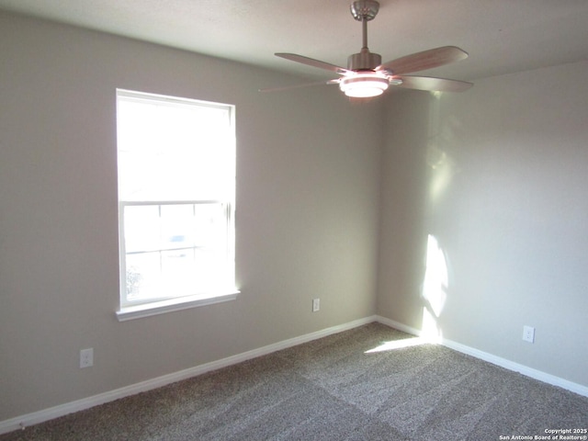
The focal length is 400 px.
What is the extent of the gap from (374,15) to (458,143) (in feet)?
6.11

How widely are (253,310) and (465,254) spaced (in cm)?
189

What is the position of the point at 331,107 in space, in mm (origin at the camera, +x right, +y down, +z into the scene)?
(338, -1030, 3648)

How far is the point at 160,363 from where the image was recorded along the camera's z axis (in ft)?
9.30

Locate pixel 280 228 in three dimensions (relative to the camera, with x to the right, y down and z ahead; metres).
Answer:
(-0.11, 0.07, 3.40)

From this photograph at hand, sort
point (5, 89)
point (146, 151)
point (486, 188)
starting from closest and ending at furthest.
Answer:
point (5, 89)
point (146, 151)
point (486, 188)

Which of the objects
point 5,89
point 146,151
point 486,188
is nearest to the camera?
point 5,89

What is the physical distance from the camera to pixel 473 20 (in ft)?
6.94

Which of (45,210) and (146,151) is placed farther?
(146,151)

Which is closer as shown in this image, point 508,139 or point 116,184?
point 116,184

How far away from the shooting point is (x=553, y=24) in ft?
7.07

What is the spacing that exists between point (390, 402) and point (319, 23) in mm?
2398

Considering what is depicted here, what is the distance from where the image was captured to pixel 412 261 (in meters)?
3.92

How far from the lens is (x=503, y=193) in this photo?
10.6 feet

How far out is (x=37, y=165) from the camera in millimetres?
2309

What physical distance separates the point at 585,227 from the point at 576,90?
3.16ft

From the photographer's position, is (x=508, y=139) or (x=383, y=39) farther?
(x=508, y=139)

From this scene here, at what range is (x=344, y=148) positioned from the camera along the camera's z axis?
3.79 m

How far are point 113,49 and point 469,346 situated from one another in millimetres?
3572

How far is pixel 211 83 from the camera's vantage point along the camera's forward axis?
2904mm

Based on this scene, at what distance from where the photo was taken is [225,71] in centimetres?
296

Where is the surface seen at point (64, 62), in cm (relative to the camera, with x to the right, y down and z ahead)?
(-134, -92, 234)

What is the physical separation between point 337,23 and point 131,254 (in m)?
1.96
